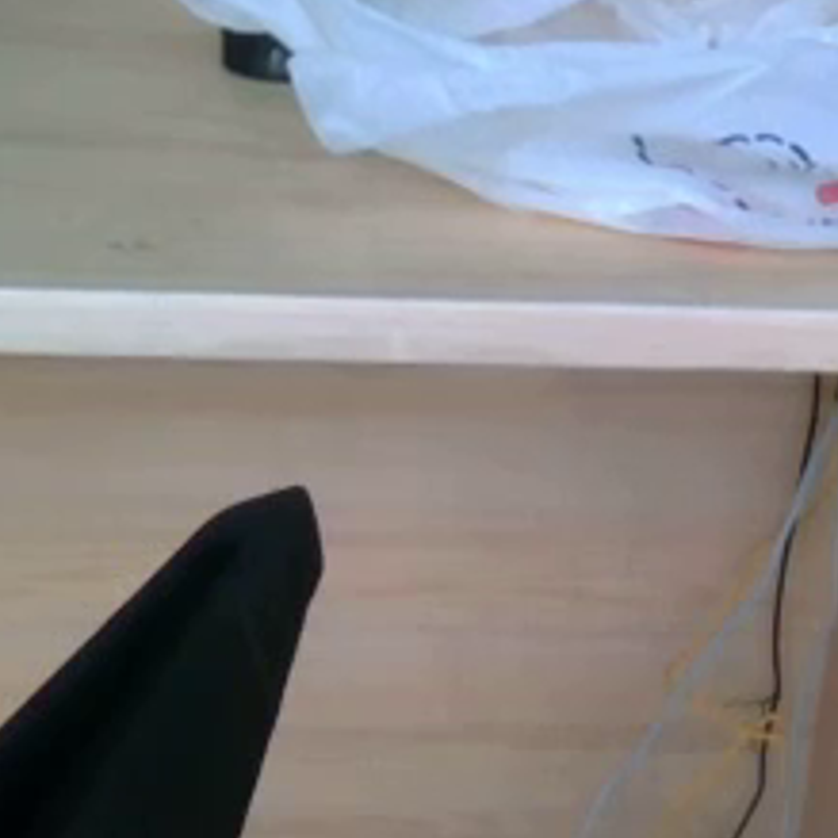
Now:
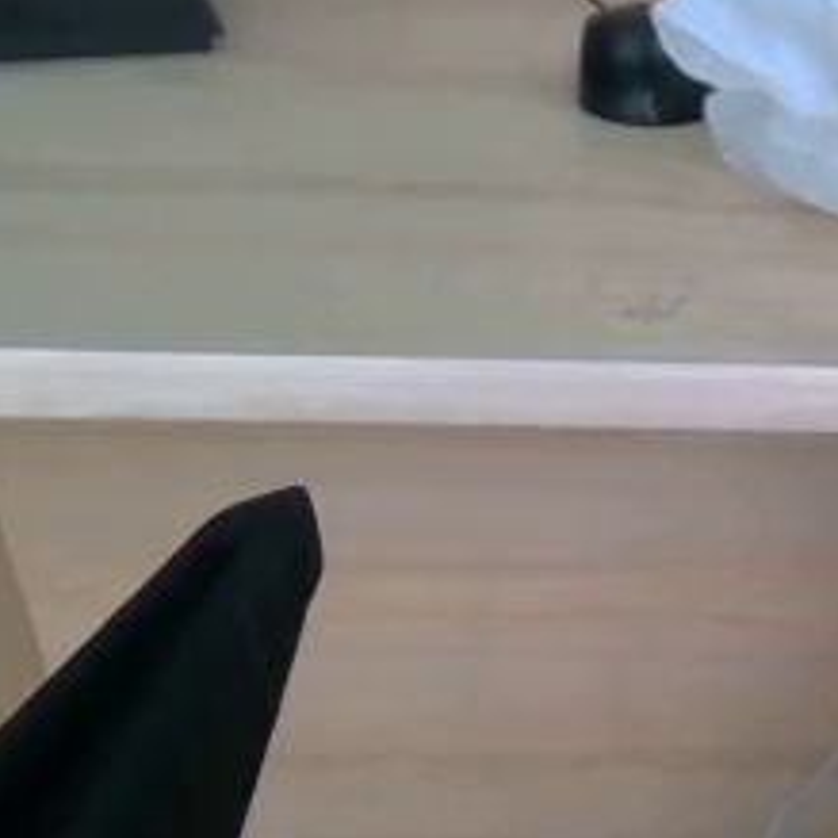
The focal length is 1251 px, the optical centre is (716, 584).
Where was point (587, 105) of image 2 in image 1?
[228, 62]
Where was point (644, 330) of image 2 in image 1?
[128, 262]
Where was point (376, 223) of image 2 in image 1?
out of view
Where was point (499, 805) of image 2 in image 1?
[351, 778]
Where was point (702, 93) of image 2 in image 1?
hidden
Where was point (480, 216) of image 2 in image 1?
[45, 160]
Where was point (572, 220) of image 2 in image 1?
[137, 164]
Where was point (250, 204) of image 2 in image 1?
out of view
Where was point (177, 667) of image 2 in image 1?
on the gripper
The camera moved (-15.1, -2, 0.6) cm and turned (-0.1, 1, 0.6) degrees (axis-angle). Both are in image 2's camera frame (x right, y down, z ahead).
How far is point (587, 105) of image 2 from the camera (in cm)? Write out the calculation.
Same point in image 1: (228, 62)
Lens distortion: small
Without the rotation = (228, 62) rotated by (0.1, -1, -0.6) degrees = (197, 61)
Disparity in x = 197 − 587 = -390 px
Pixels from centre = 197 − 716 = -519 px
Depth = (focal length × move right − pixels from centre × move ahead) / disparity = (1251 × (-15.1) − (-519) × 0.6) / (-390) = (-18890.1 − (-311.4)) / (-390) = -18578.7 / (-390) = 47.6 cm
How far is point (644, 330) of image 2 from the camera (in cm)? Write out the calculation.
Same point in image 1: (128, 262)
Lens distortion: small
Without the rotation = (128, 262) rotated by (0.1, -1, -0.6) degrees = (97, 263)
Disparity in x = 97 − 644 = -547 px
Pixels from centre = 97 − 716 = -619 px
Depth = (focal length × move right − pixels from centre × move ahead) / disparity = (1251 × (-15.1) − (-619) × 0.6) / (-547) = (-18890.1 − (-371.4)) / (-547) = -18518.7 / (-547) = 33.9 cm
